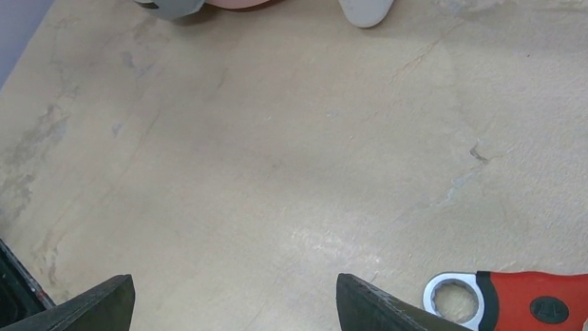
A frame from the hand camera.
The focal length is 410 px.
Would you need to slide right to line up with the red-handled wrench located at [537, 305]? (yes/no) Yes
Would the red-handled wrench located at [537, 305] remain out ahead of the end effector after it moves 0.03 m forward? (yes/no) No
